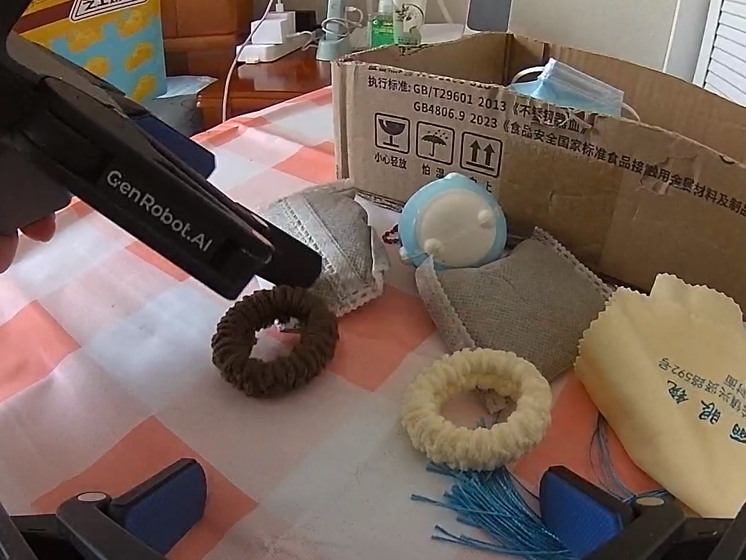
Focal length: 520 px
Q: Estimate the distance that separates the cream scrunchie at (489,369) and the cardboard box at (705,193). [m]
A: 0.119 metres.
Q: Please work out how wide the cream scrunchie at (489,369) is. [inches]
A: 1.8 inches.
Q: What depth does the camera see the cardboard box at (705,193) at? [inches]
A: 6.8 inches.
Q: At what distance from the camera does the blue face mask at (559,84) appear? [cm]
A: 26.9 centimetres.
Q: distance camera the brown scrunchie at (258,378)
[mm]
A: 170 millimetres.
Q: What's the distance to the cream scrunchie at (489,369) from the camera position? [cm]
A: 16.5 centimetres.
